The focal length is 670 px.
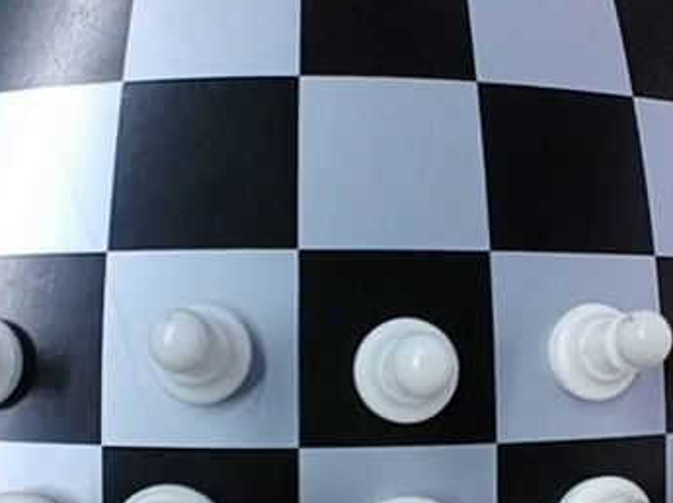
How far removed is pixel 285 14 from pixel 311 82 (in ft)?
0.050

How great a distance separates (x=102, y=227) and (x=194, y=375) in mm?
32

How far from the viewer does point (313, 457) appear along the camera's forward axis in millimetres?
99

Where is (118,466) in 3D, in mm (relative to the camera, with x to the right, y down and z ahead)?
(-34, 33, 97)

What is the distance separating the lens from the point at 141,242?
106 millimetres

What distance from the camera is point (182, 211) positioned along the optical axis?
108mm

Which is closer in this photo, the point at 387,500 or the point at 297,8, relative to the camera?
the point at 387,500

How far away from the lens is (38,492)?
0.312ft

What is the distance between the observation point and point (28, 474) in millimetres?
96

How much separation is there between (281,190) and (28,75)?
0.054 meters

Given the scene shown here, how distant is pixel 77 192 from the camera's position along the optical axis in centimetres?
10.8

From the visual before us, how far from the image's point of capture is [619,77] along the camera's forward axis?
0.119m

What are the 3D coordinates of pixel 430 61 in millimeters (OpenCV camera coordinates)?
(17, -34, 117)

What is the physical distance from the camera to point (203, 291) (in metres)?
0.105

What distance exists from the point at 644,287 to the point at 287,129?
6.8 centimetres

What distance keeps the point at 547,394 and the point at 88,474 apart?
0.075 metres

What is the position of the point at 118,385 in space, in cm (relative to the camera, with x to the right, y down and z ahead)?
(-3.5, 2.1, 10.1)

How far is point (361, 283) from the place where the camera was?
0.349ft

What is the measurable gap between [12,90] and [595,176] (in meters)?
0.107
